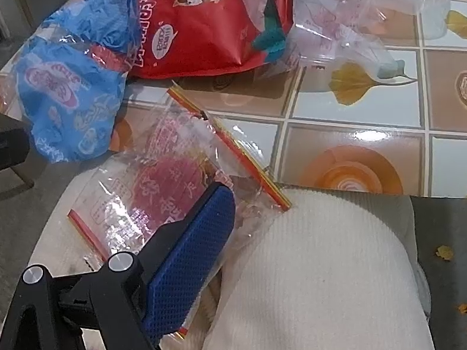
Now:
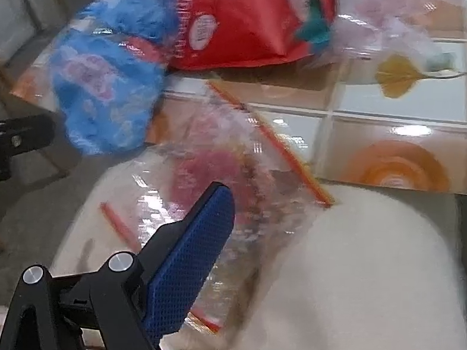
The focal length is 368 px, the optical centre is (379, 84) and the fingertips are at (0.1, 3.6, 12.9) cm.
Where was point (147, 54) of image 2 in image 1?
[110, 63]
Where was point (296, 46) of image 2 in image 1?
[252, 55]
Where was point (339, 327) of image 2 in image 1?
[299, 328]
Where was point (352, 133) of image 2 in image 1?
[308, 139]
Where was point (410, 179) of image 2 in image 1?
[364, 183]
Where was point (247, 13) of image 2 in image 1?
[206, 23]
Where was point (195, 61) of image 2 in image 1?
[156, 70]
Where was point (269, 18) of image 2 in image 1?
[227, 28]
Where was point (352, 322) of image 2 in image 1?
[310, 323]
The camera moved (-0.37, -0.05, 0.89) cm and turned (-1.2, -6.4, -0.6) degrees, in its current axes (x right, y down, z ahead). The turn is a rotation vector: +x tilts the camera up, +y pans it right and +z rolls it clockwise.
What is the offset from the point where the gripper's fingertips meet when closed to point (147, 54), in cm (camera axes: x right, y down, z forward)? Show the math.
Match in image 1: (110, 63)
Lens distortion: too large to triangulate
Depth by eye ≈ 27.8 cm
Right of the camera ≈ -20.5 cm
Down from the camera ≈ -2.6 cm
Offset = (right, down, depth) - fingertips = (-20.5, -2.6, 27.8) - (0.1, 3.6, 12.9) = (-20.6, -6.2, 14.9) cm
Is that point where the fingertips would close? no
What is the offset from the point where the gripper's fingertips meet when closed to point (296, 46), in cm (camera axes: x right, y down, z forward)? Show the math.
Match in image 1: (252, 55)
Lens distortion: small
Corrected for the turn = (252, 55) rotated by (1.2, 6.4, 0.6) degrees = (297, 47)
Disparity in x = 297 - 296 = 1 px, too small to triangulate
Depth by eye ≈ 26.6 cm
Right of the camera = (x - centre x) · depth / focal length = (296 - 379) · 26.6 / 368 = -6.0 cm
Down from the camera = (y - centre y) · depth / focal length = (46 - 84) · 26.6 / 368 = -2.7 cm
Offset = (right, down, depth) - fingertips = (-6.0, -2.7, 26.6) - (0.1, 3.6, 12.9) = (-6.1, -6.3, 13.7) cm
Is that point where the fingertips would close? no
